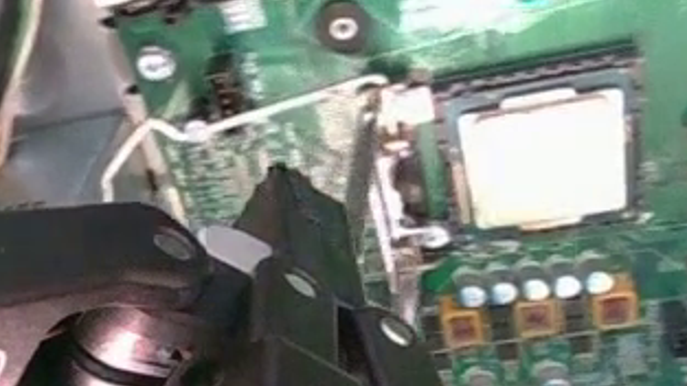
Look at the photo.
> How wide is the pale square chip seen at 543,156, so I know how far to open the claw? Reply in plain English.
Something like 0.035 metres.
